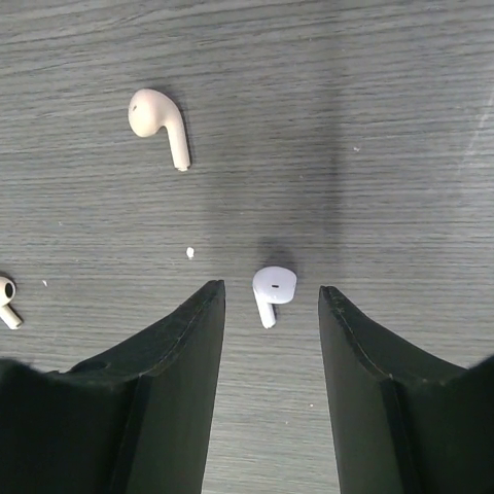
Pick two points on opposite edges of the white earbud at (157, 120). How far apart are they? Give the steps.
Physical size ~ 2.5 cm
Opposite edges: (132, 99), (188, 146)
Size in the image = sqrt((188 - 132)**2 + (146 - 99)**2) = 73 px
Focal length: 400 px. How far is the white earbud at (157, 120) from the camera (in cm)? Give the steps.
Depth = focal length * physical size / size in the image = 400 * 2.5 / 73 = 13.7 cm
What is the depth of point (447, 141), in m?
0.139
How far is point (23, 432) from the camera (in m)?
0.038
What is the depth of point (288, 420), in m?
0.205
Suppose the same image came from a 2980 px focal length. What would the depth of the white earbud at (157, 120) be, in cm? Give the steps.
Depth = focal length * physical size / size in the image = 2980 * 2.5 / 73 = 102.1 cm
